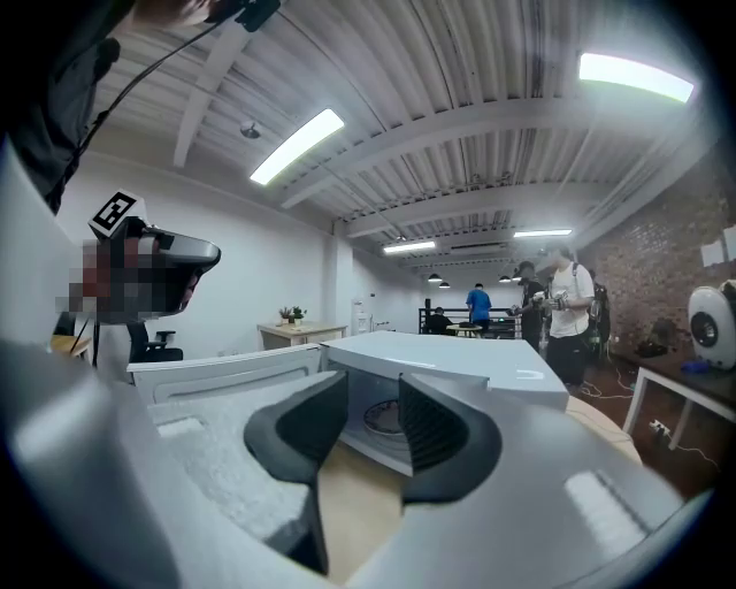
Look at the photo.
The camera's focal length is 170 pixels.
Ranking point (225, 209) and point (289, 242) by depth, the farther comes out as point (289, 242).
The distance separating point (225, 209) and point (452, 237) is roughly 15.2 ft.
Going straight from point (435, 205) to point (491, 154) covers 4.0 ft.
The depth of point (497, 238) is 11.6 ft.
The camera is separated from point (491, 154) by 5.2 ft.
